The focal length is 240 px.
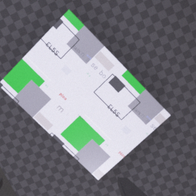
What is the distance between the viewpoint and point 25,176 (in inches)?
20.02

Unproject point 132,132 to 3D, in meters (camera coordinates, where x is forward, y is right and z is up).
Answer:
(0.442, 0.062, -0.063)

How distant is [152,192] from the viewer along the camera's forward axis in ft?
1.728

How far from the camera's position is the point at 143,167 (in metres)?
0.516

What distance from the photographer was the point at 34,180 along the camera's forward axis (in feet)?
1.676

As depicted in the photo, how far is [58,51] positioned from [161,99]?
0.735 ft

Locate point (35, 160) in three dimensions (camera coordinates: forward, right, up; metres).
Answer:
(0.503, -0.132, -0.131)

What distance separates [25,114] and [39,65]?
12.3 centimetres

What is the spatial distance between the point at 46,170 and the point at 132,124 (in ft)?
0.698

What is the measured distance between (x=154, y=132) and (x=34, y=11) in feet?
1.104

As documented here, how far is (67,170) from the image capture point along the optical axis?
0.510 m

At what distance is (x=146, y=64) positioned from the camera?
1.562 feet

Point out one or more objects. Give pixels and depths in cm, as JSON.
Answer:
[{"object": "box", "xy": [83, 96], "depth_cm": 42.6}]

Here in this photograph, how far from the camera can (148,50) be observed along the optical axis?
0.471m

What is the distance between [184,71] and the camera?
482mm
